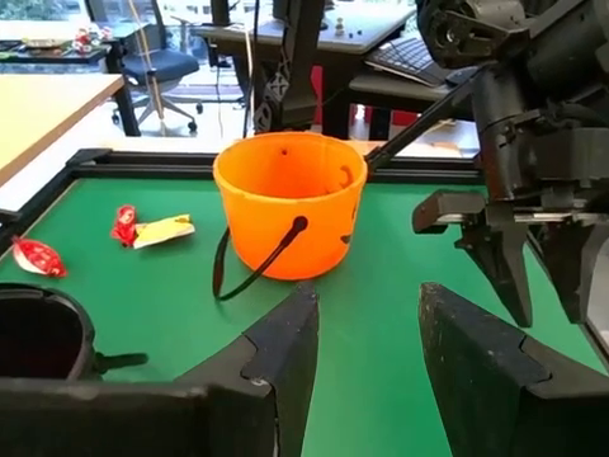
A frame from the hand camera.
width across the orange bucket seen at (291, 175): 0.150 metres.
the red candy seen at (37, 258) to the orange bucket seen at (291, 175) dist: 0.340 metres.
